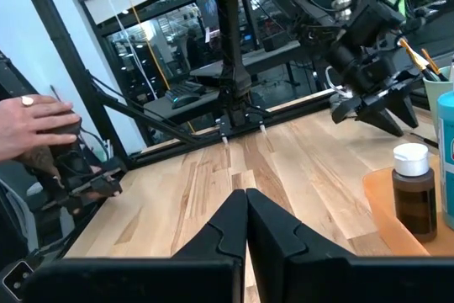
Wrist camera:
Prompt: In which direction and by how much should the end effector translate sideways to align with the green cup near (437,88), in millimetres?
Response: Approximately 274 mm right.

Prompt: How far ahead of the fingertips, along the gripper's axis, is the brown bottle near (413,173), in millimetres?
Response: Looks like 128 mm.

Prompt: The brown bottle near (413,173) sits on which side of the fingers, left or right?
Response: right

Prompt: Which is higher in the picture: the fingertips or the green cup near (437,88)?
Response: The green cup near (437,88) is higher in the picture.

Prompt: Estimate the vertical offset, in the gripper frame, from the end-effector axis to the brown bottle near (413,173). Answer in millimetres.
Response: Move 50 mm down.

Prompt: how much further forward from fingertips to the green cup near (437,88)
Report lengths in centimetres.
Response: The green cup near (437,88): 27.2 cm.

